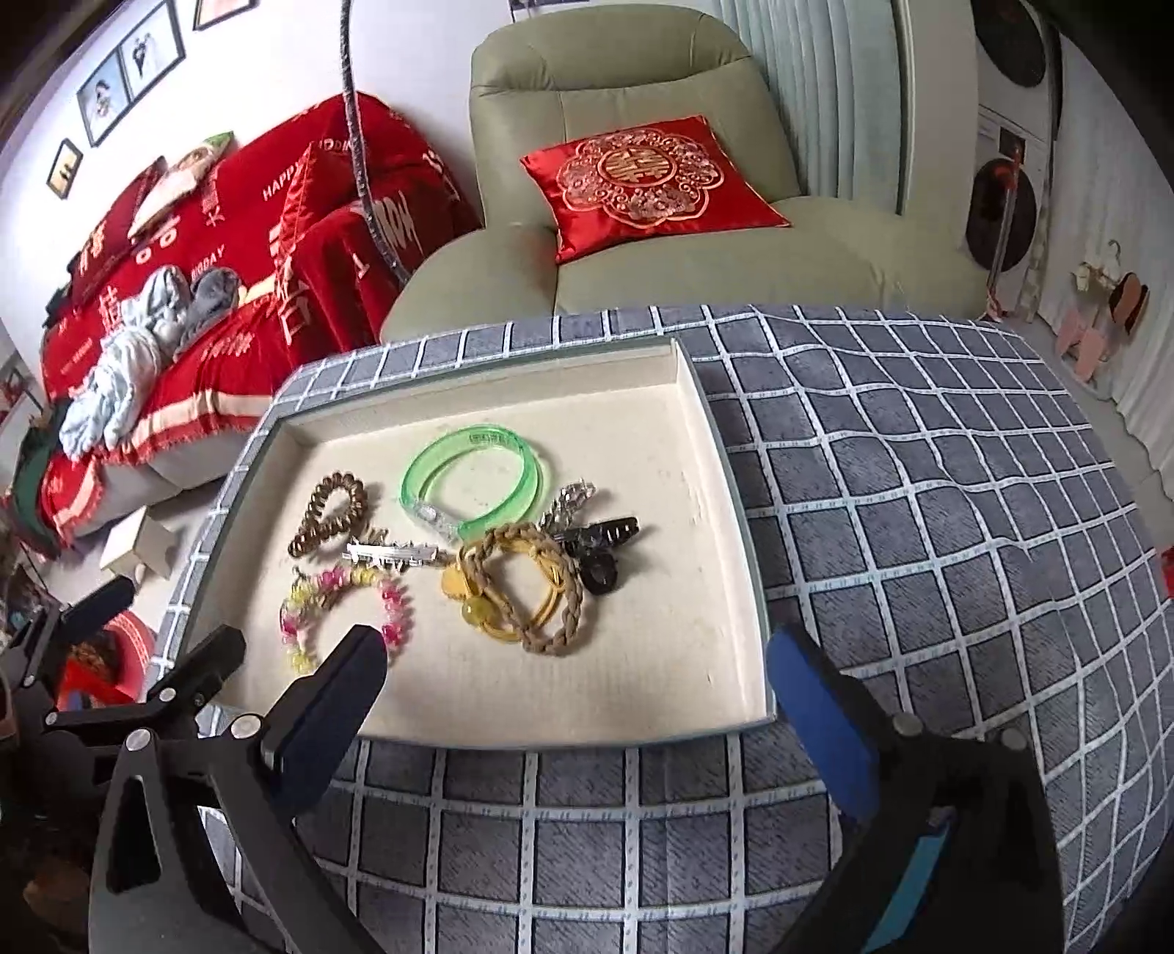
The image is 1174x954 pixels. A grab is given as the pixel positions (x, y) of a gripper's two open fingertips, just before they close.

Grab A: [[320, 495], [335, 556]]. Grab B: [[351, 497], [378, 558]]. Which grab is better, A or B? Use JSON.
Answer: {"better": "A", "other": "finger_hits_object"}

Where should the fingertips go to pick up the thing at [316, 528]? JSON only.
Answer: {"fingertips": [[289, 567], [366, 478]]}

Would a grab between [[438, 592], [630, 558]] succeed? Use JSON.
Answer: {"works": false, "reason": "slips"}

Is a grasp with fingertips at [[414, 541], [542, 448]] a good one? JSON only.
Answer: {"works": true}

